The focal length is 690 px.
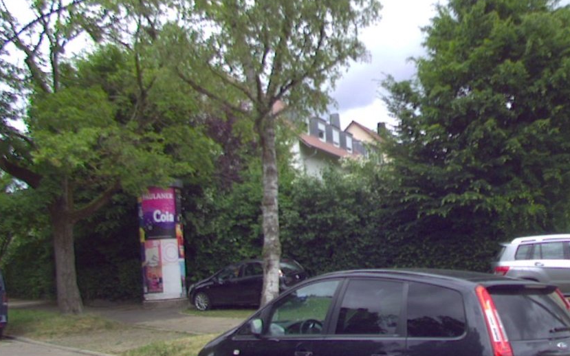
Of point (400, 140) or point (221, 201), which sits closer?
point (400, 140)

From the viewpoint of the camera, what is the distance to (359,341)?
16.9ft

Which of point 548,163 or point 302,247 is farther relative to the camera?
point 302,247

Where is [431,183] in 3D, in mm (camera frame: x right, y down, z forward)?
(4865, 131, 22455)

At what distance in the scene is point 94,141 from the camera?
14.8 meters

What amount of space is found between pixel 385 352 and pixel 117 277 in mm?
22848

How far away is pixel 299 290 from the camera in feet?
20.2

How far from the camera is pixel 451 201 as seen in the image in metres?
21.5

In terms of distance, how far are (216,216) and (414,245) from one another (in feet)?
24.3

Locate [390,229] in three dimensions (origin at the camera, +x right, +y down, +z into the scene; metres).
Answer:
(3.70, 1.73, 23.79)

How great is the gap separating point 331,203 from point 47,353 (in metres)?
10.8

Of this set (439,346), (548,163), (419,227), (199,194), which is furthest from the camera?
(199,194)

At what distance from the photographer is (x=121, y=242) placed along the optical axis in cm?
2629

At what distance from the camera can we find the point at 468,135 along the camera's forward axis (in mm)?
22080

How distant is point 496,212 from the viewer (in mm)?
22239

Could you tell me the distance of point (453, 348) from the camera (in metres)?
4.65

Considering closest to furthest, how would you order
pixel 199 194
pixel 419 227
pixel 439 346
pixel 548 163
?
pixel 439 346 → pixel 548 163 → pixel 419 227 → pixel 199 194

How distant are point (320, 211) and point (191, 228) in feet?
16.8

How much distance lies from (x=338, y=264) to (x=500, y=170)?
21.3ft

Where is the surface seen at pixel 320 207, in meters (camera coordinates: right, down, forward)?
(1.23, 0.98, 23.56)

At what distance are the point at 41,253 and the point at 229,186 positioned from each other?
907 cm

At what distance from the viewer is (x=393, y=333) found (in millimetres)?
5026

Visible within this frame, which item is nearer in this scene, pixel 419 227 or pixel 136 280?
pixel 419 227
